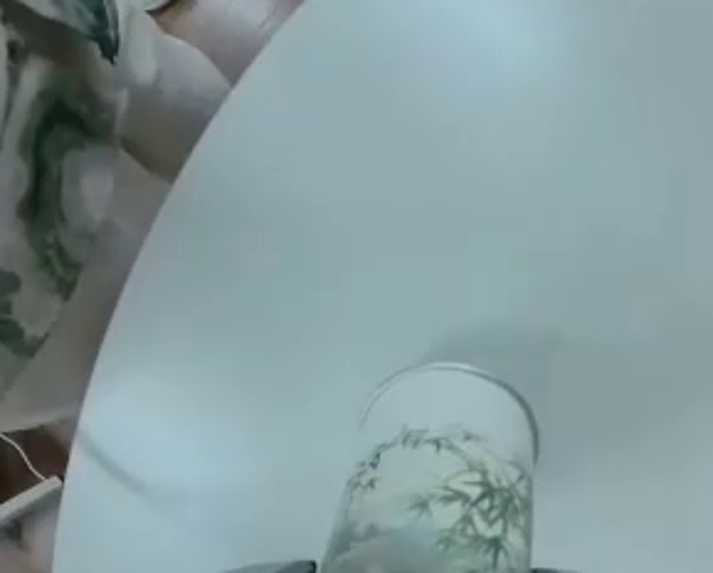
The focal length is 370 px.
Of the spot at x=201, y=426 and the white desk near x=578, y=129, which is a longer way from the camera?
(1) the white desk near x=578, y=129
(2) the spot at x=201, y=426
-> 2
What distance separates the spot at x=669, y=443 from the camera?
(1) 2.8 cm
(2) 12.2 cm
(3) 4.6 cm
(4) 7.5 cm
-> 2
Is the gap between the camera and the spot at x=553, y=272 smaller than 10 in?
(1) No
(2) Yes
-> 2
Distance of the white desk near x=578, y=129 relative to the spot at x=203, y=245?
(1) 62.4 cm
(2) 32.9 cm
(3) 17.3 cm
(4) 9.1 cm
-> 3
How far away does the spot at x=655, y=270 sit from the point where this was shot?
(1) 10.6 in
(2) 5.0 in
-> 2
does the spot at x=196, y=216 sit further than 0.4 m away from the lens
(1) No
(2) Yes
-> 1
